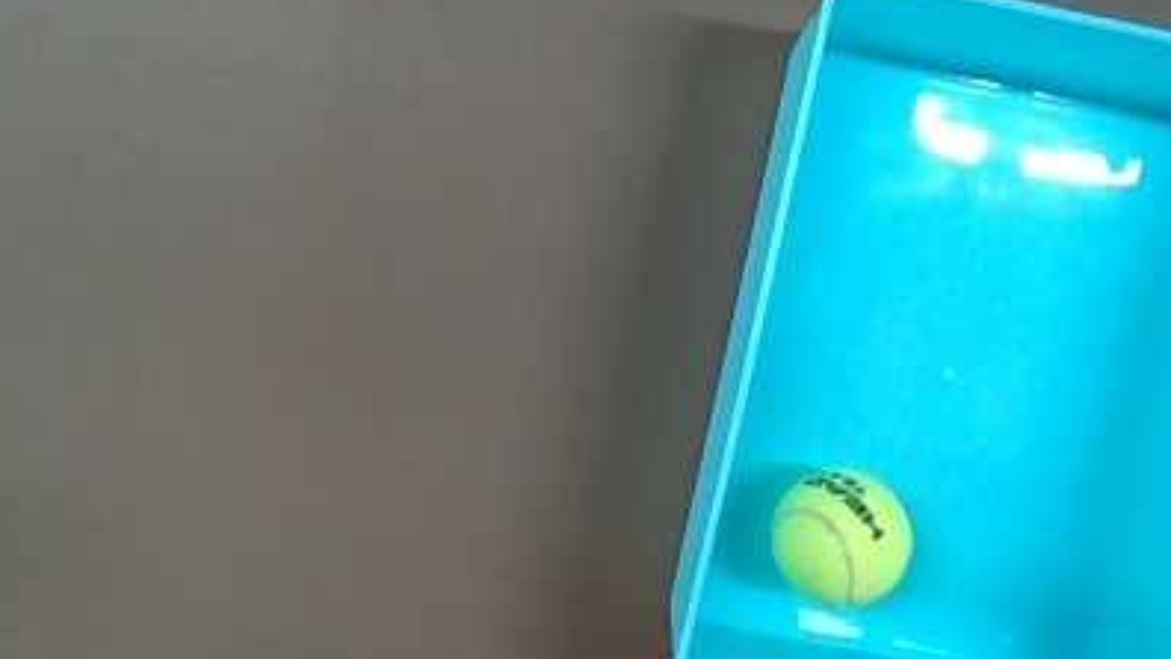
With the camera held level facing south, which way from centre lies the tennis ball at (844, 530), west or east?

West

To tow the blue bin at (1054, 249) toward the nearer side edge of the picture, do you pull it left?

No

